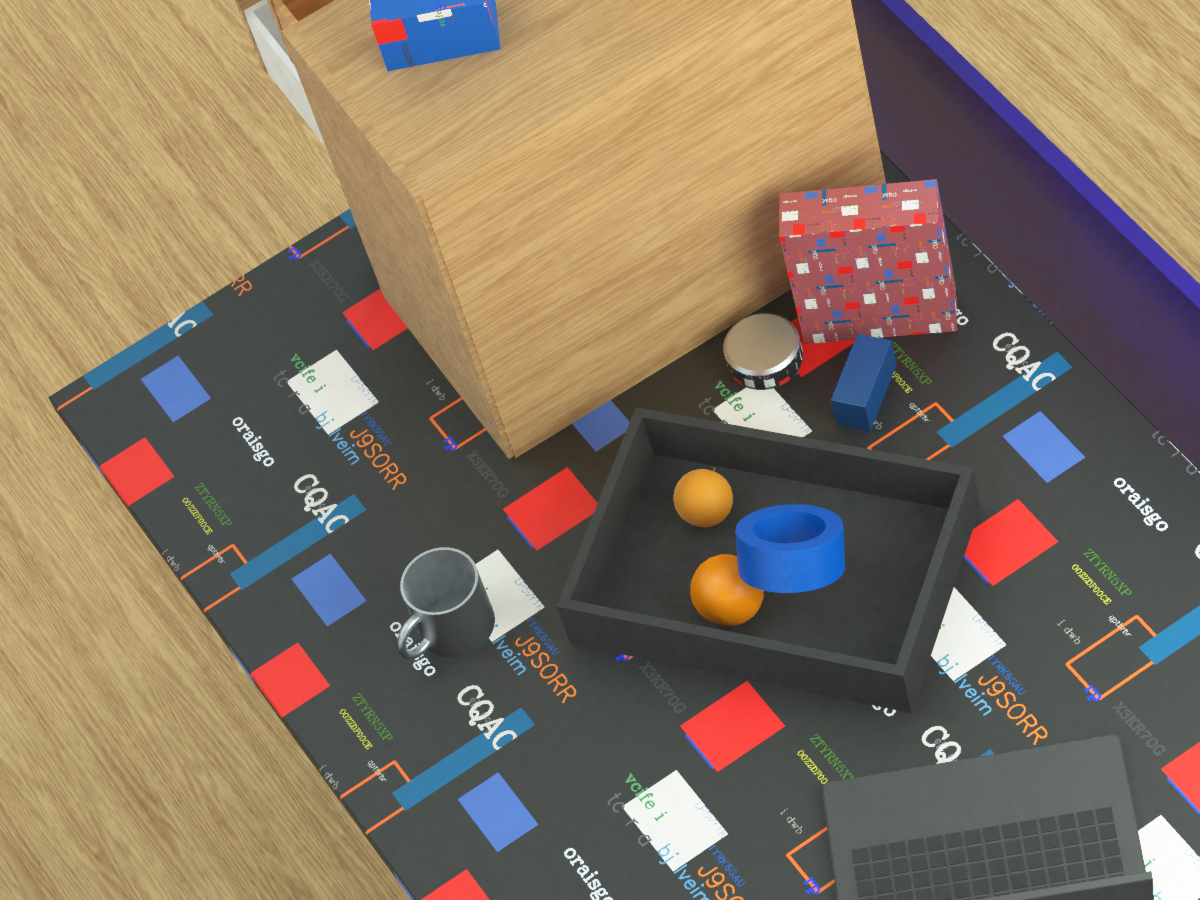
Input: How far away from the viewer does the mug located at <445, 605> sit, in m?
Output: 3.96
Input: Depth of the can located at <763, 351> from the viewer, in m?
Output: 4.04
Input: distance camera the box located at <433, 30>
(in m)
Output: 3.75
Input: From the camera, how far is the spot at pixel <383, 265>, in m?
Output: 4.10
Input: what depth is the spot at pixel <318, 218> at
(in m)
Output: 5.12
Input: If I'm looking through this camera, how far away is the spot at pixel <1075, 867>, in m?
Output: 3.64
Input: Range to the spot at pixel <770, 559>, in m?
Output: 3.76
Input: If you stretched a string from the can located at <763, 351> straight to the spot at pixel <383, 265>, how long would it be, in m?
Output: 0.44
